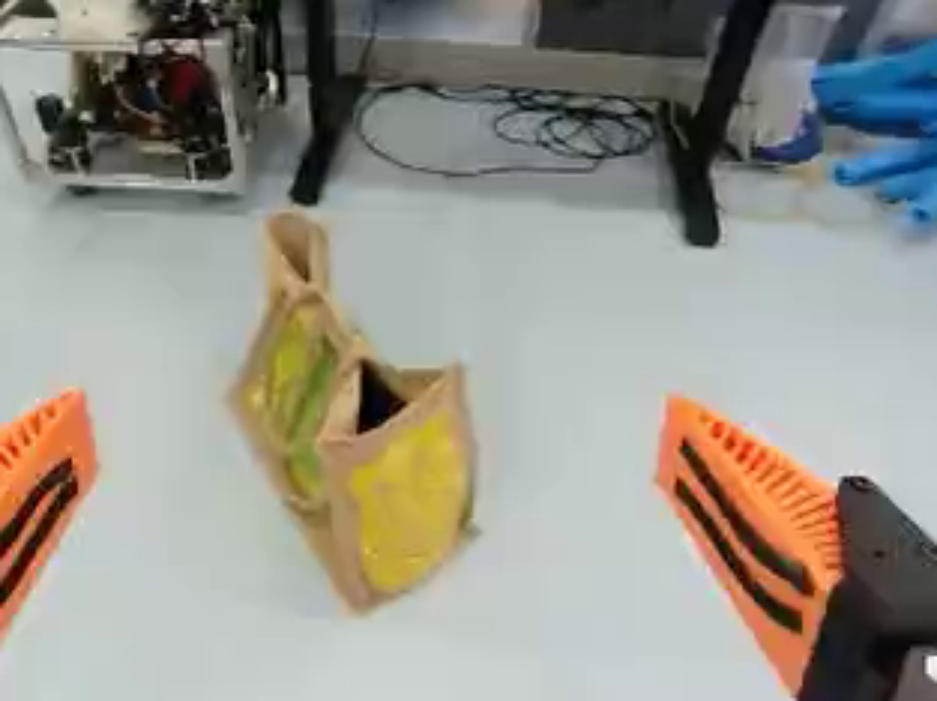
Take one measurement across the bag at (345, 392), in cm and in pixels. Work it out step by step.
Real size ≈ 48.8 cm
Edge pixels: (266, 263), (444, 554)
Size in pixels = sqrt((444 - 266)^2 + (554 - 263)^2) = 341 px
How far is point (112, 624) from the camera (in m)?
0.95
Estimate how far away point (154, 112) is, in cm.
154.9
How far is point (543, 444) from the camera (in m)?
1.16
